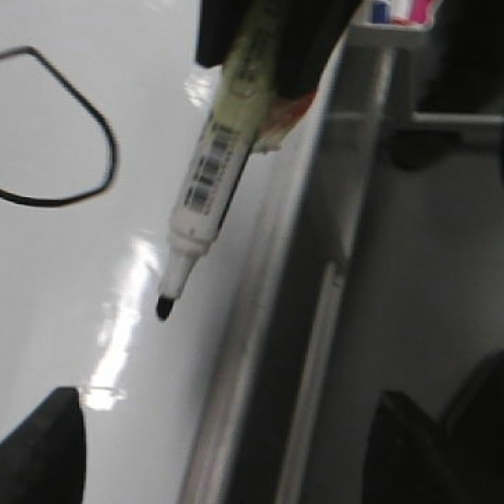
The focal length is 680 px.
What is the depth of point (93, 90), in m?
0.310
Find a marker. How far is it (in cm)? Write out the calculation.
Position in the image: (246, 97)
Edge pixels: (208, 120), (257, 138)
Apparent span = sqrt((257 - 208)^2 + (138 - 120)^2) = 52 px
True span: about 1.4 cm
Depth = focal length * true span / apparent span = 680 * 1.4 / 52 = 18.3 cm
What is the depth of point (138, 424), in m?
0.273
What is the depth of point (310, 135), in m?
0.353
